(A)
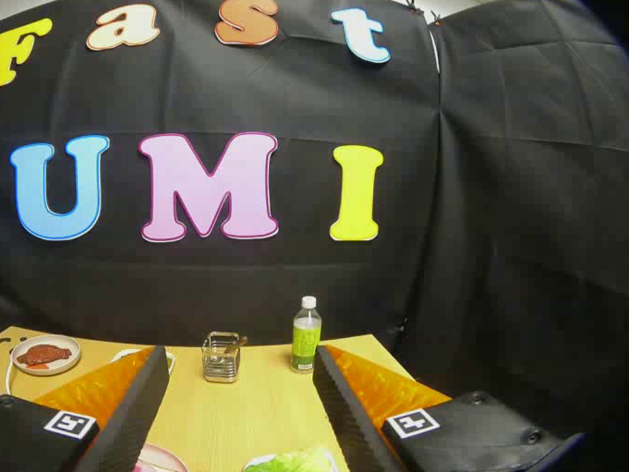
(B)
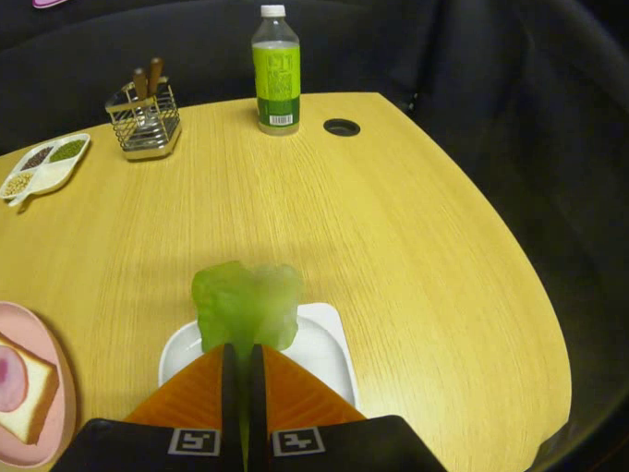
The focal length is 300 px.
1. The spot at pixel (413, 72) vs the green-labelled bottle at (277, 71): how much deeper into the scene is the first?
33.7 cm
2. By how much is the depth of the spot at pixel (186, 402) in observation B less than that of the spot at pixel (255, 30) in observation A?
63.5 cm
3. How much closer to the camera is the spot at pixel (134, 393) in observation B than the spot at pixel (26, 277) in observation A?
40.9 cm
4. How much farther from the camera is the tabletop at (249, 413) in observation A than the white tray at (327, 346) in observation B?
25.9 cm
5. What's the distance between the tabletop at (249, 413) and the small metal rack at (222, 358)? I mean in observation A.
15.9 cm
